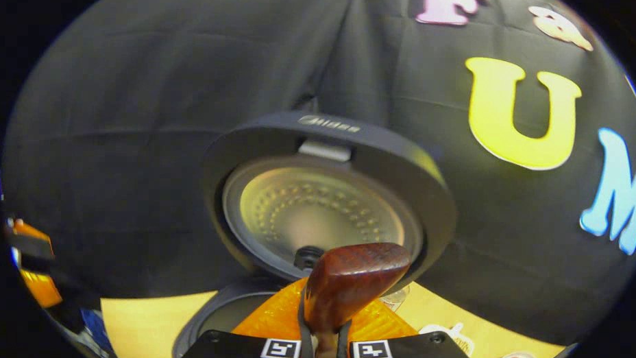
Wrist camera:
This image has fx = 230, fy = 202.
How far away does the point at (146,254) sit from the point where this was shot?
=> 64.3 centimeters
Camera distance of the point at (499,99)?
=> 38.4 centimeters
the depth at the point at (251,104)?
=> 80.4 centimeters
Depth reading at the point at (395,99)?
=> 69.5 centimeters
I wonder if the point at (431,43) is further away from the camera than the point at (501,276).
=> yes
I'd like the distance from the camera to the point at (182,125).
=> 66.4 centimeters
